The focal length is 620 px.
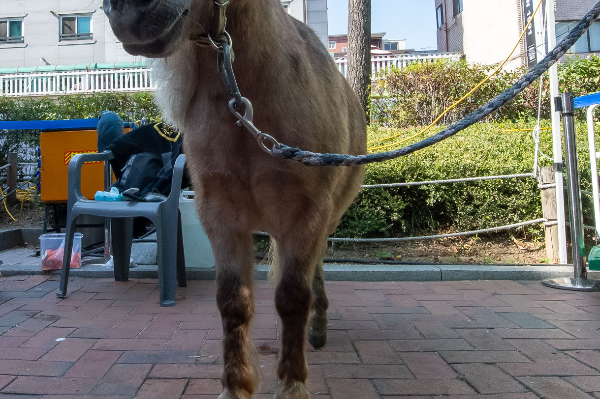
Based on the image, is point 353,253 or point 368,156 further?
point 353,253

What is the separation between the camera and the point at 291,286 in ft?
7.54

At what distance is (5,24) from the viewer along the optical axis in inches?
1071

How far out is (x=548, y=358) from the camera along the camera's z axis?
3.08 m

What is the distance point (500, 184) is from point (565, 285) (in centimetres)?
150

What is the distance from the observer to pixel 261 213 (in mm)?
2302

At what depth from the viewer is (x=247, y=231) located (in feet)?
7.74

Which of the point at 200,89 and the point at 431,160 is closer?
the point at 200,89

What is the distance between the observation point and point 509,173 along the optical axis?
633 cm

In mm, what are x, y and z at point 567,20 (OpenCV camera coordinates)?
(8411, -5825, 20559)

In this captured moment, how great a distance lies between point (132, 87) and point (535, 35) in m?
14.7

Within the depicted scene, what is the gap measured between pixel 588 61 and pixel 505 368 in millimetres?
9056

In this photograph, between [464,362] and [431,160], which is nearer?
[464,362]

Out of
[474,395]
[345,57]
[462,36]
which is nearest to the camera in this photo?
[474,395]

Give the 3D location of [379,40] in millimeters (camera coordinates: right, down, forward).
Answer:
(4743, -9940, 38284)

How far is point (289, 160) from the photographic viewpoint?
2.15 m

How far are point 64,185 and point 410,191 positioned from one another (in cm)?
348

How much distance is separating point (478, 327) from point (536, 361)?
0.63 metres

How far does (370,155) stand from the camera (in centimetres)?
185

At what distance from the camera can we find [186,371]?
2.79 meters

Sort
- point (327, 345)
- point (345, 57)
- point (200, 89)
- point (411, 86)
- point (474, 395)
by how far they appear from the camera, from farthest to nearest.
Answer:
point (411, 86)
point (345, 57)
point (327, 345)
point (474, 395)
point (200, 89)

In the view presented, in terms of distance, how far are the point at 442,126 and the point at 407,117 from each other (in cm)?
173

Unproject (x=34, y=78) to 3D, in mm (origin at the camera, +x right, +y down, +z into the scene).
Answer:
(-9489, -4321, 20868)
